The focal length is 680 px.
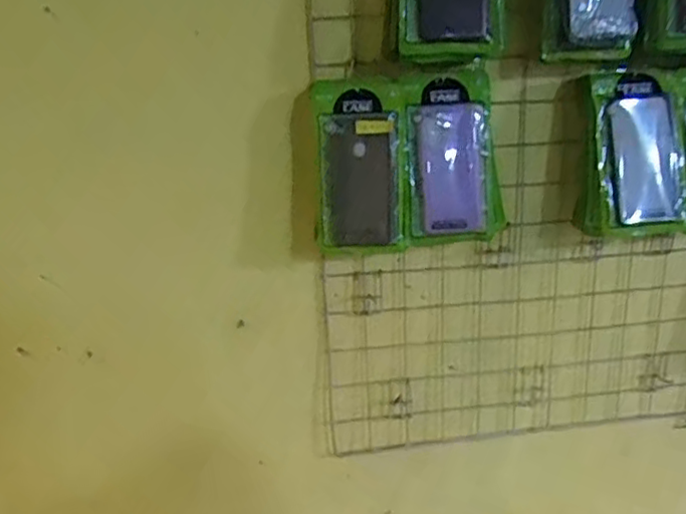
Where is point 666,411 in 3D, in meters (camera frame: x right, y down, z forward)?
(0.515, 0.246, 1.080)

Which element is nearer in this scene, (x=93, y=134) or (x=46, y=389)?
(x=93, y=134)

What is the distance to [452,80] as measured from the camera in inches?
31.70

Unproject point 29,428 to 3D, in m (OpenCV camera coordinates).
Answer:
(-0.443, 0.242, 0.957)

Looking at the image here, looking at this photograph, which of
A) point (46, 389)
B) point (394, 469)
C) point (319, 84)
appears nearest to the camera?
point (319, 84)

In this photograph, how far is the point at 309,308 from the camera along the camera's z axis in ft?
3.095

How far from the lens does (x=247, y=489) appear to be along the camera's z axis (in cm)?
103.6

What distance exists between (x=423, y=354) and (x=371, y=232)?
0.246 m

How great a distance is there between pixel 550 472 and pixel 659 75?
620 mm

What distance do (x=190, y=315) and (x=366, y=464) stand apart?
0.358 meters

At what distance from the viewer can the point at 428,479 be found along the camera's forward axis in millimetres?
1060

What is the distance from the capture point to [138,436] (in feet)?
3.233

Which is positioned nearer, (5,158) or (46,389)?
(5,158)

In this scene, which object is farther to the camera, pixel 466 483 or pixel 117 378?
pixel 466 483

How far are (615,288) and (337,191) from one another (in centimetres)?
46.7

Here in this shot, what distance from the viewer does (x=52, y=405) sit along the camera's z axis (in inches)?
37.61

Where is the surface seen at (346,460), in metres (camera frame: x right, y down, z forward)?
(0.005, 0.310, 1.034)

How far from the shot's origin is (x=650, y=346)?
1055 mm

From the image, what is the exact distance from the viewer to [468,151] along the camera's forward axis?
2.708 feet

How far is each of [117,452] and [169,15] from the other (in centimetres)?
61.2

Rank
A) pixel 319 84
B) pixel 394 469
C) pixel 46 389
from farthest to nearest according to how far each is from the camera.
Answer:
pixel 394 469 → pixel 46 389 → pixel 319 84

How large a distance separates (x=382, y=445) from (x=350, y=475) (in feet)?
0.236

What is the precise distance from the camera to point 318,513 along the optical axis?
1.065 m
